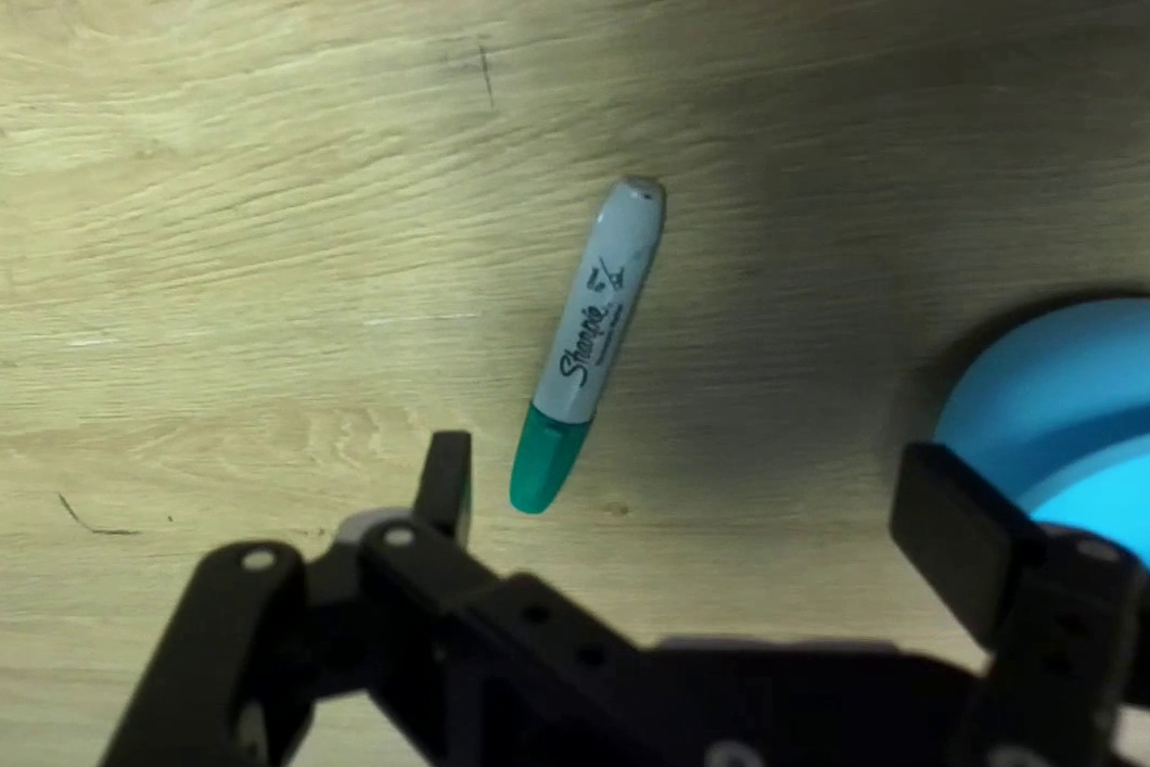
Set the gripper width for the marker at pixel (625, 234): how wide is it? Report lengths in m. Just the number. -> 0.020
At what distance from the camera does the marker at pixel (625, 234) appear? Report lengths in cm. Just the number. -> 23.5
